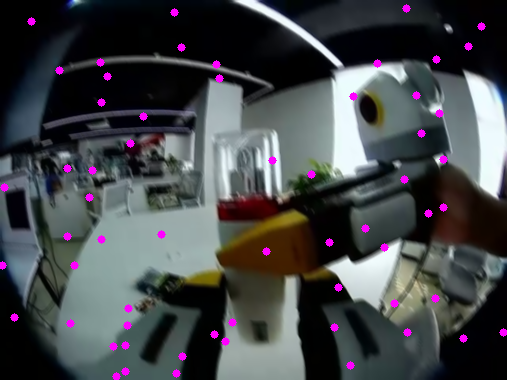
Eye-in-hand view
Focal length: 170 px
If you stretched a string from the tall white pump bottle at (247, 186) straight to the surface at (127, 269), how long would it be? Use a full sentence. From the tall white pump bottle at (247, 186) to the surface at (127, 269) it is 0.60 meters.
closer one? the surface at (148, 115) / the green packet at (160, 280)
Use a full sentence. Of the two, the surface at (148, 115) and the green packet at (160, 280), the one nearest the camera is the green packet at (160, 280).
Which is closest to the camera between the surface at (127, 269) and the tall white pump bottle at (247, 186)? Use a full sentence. Depth-wise, of the surface at (127, 269) and the tall white pump bottle at (247, 186), the nearer is the tall white pump bottle at (247, 186).
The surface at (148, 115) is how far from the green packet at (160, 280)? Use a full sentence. The distance from the green packet at (160, 280) to the surface at (148, 115) is 5.30 meters.
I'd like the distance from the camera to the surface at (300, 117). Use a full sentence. In this image, the depth of the surface at (300, 117) is roughly 2.80 meters.
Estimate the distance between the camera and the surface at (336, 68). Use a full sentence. The surface at (336, 68) lies at roughly 2.02 meters from the camera.
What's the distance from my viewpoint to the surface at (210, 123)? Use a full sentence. The surface at (210, 123) sits 2.74 meters from the camera.
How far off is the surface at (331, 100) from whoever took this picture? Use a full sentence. Measured from the camera, the surface at (331, 100) is 2.26 meters away.
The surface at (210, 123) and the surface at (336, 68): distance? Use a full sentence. The surface at (210, 123) and the surface at (336, 68) are 2.45 meters apart.
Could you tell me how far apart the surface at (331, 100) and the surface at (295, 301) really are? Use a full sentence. A string stretched from the surface at (331, 100) to the surface at (295, 301) would measure 2.82 meters.
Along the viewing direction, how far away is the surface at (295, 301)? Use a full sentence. The surface at (295, 301) sits 0.36 meters from the camera.
